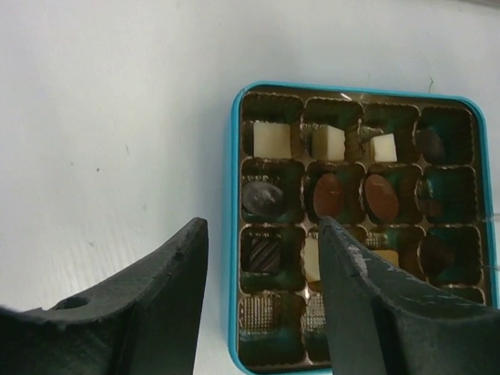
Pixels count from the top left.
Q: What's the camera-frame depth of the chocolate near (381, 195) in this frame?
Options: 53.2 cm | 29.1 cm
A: 29.1 cm
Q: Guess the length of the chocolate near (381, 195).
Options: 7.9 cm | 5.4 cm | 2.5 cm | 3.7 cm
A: 3.7 cm
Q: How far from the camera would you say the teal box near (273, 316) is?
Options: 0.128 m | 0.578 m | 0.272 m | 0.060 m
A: 0.272 m
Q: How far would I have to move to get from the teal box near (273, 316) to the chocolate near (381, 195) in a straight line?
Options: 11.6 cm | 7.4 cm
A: 11.6 cm
